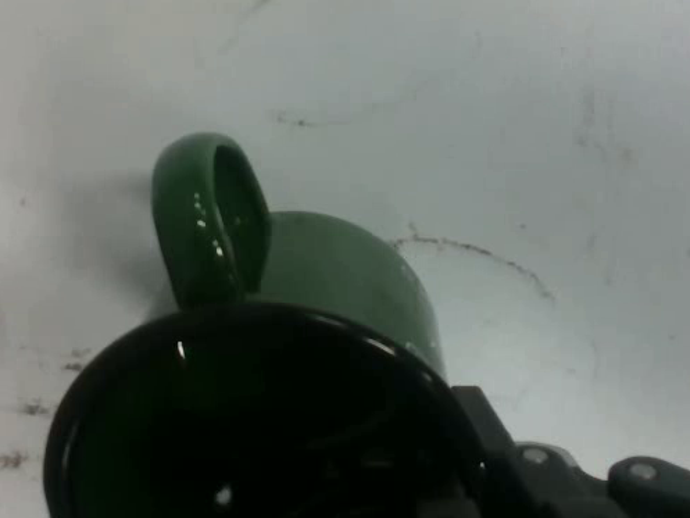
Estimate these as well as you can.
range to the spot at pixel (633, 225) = 26.7 centimetres
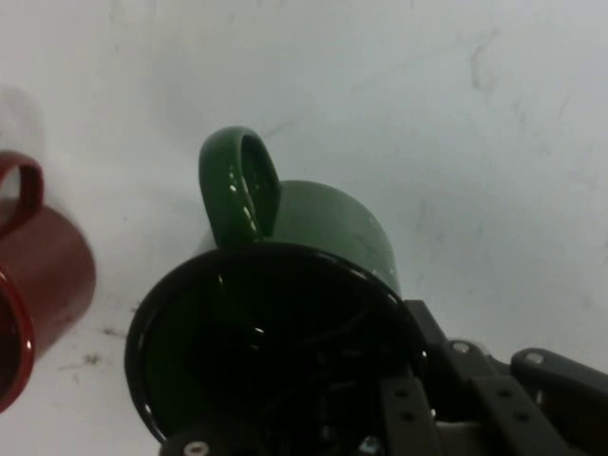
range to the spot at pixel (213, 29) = 31.2 centimetres
